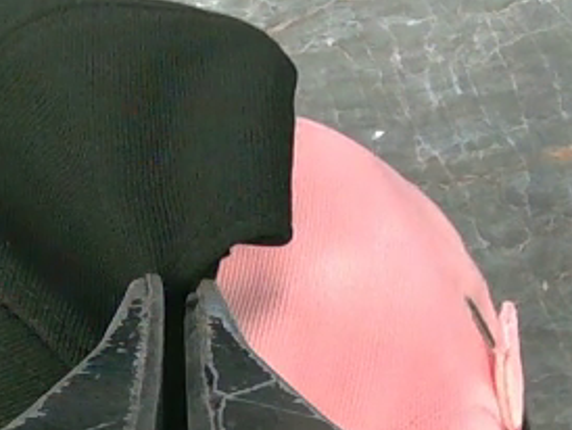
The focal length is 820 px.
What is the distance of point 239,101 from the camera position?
0.170 meters

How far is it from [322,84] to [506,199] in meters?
0.108

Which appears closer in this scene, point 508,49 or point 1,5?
point 1,5

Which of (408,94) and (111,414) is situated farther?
(408,94)

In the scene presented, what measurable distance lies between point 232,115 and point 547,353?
0.260m

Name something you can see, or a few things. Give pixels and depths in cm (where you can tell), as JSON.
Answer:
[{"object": "black cap", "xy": [21, 174], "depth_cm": 16.3}, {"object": "pink cap", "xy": [376, 309]}]

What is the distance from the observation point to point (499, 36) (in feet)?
1.404

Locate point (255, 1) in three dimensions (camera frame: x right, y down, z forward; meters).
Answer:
(-0.018, -0.118, 0.449)

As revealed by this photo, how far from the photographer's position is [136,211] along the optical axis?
0.517ft

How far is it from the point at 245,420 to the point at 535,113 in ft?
1.177

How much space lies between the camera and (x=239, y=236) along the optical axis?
0.511ft

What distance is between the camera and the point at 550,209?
1.310 ft

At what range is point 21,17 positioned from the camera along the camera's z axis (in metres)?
0.178

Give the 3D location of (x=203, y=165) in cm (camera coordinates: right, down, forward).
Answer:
(-1.7, -1.0, 16.2)

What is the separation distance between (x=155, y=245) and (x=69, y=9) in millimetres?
62

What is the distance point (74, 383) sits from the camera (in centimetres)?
9.4

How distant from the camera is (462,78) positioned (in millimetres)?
423
